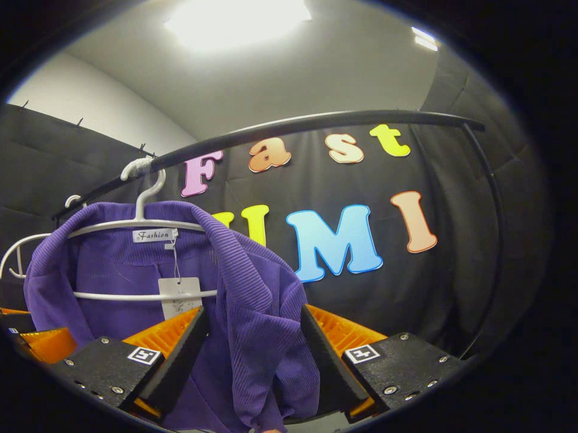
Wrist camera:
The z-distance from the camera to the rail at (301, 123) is 162 mm.
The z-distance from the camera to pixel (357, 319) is 579 mm.
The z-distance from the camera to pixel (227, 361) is 172 mm.
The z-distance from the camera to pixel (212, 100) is 1820 mm.
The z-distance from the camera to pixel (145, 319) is 148 mm.
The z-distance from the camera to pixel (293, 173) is 888 mm.
